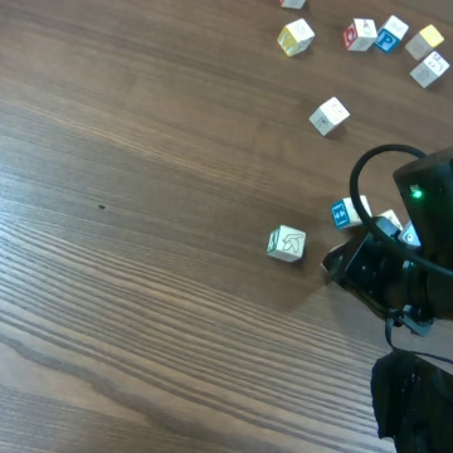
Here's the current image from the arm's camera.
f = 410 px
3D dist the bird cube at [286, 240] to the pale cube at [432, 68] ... 0.34m
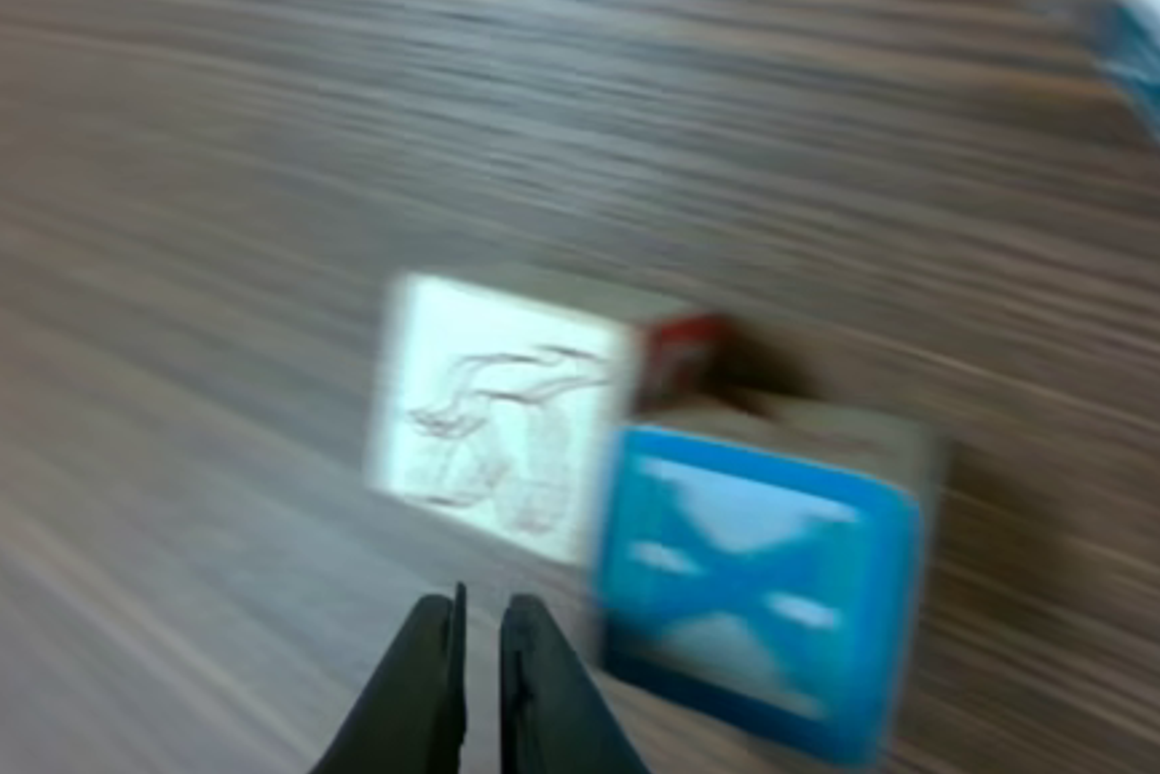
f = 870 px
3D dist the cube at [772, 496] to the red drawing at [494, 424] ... 0.03m
